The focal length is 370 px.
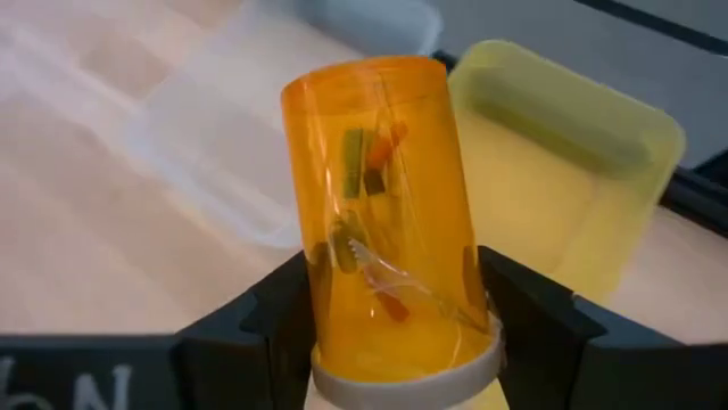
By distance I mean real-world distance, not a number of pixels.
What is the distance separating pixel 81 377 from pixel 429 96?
73 millimetres

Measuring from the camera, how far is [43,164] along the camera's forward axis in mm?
288

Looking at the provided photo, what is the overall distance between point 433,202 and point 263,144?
235mm

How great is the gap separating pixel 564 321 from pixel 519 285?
0.053 ft

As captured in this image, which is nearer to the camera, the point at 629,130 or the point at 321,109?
the point at 321,109

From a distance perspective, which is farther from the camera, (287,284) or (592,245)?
(592,245)

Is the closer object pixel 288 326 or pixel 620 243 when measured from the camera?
pixel 288 326

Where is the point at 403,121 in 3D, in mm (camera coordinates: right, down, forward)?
(8, -18, 76)

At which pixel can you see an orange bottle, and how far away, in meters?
[385, 216], 0.073 meters

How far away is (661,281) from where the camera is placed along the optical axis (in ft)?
0.78

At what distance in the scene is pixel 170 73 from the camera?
31.5cm

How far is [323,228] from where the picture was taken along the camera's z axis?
2.96 inches

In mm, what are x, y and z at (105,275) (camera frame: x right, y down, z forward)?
(-183, 48, 254)

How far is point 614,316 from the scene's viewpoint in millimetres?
66

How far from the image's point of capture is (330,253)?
0.243 ft

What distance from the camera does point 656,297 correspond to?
233mm

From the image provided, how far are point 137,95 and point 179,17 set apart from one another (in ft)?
0.29

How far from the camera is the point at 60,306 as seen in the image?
0.812ft
